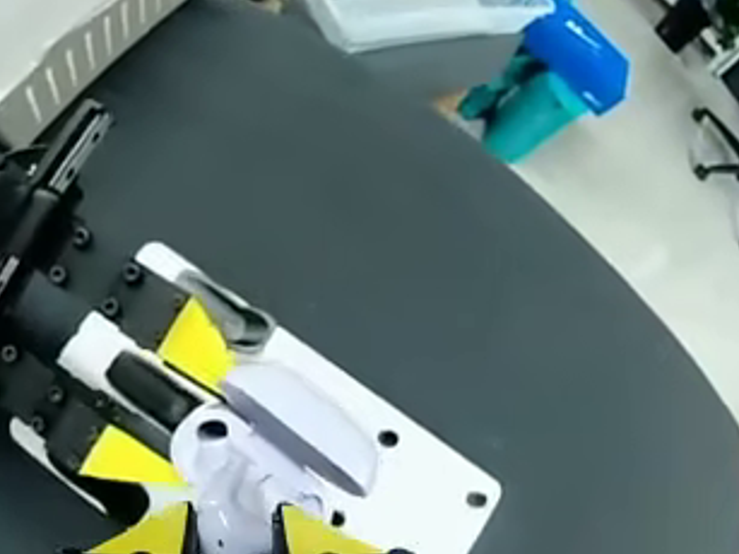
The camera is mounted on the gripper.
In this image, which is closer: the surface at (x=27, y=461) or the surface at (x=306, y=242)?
the surface at (x=27, y=461)
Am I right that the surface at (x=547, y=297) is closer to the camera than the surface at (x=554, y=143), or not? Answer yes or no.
yes
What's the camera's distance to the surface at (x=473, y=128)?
145.0 centimeters
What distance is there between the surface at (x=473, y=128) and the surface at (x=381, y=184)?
116.7 centimeters
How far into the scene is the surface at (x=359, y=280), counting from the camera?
35.4 centimeters
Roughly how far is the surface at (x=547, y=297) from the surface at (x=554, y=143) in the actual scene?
135.0 centimeters
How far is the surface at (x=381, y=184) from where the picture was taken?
38.5 centimeters
